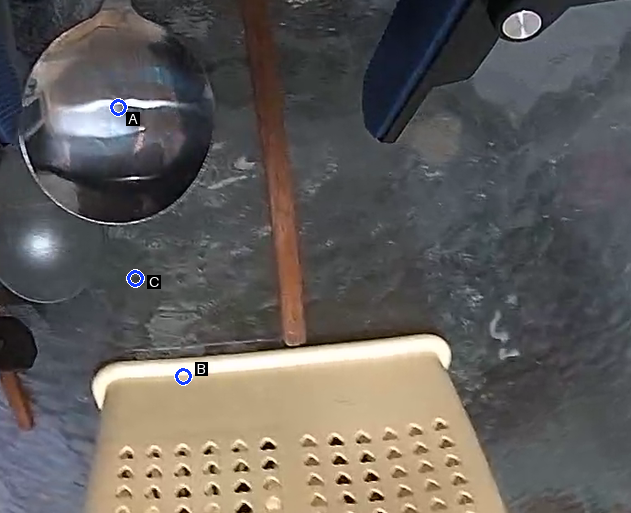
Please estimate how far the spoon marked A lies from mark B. Looks like 4.2 inches.
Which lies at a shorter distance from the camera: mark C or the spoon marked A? The spoon marked A is closer to the camera.
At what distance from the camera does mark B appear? Roughly 7.4 inches.
